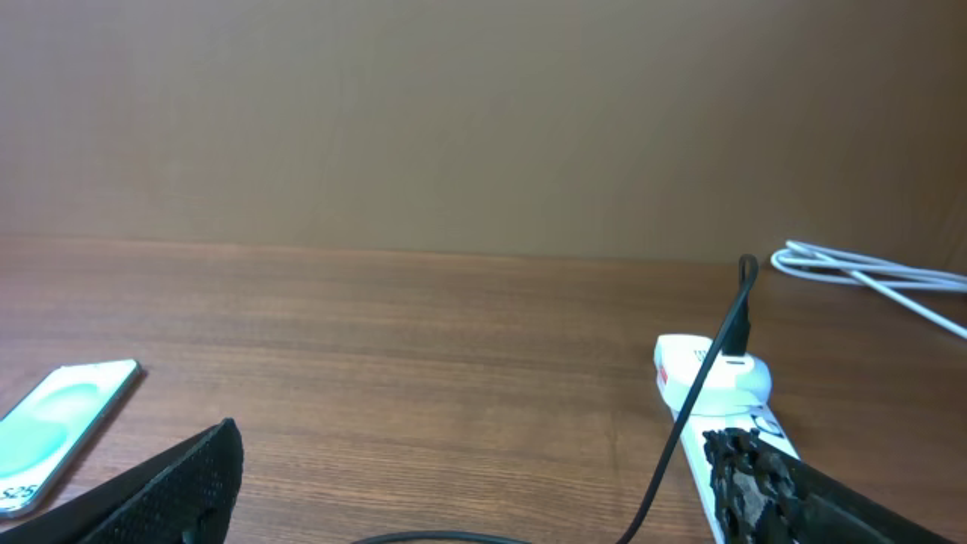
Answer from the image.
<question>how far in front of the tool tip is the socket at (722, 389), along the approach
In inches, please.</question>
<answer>around 7.4 inches</answer>
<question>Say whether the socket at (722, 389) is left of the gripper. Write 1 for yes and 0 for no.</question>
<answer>0</answer>
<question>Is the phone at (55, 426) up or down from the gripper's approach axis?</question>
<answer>down</answer>
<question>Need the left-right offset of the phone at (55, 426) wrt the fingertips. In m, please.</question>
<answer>0.303 meters to the left</answer>
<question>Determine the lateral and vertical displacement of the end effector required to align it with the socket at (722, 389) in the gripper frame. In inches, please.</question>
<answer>6.3 inches to the right, then 5.2 inches down</answer>
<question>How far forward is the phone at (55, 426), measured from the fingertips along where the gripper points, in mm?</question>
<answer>around 194 millimeters</answer>
